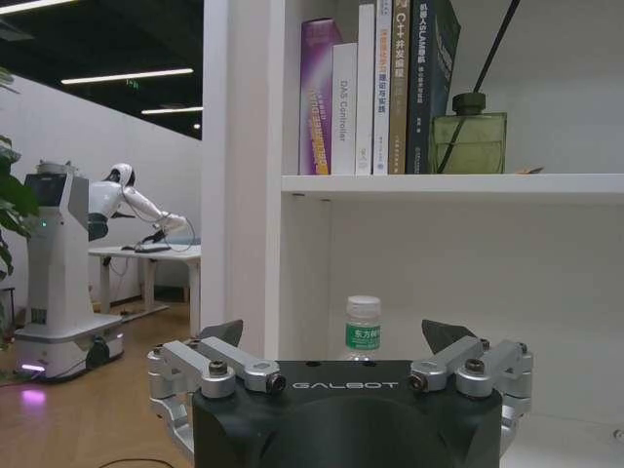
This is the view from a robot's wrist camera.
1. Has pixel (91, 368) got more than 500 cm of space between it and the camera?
no
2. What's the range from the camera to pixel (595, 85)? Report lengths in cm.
~54 cm
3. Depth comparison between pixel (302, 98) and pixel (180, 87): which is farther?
pixel (180, 87)
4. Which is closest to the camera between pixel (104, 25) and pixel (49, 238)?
pixel (49, 238)
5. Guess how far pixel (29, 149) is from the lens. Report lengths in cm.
~330 cm
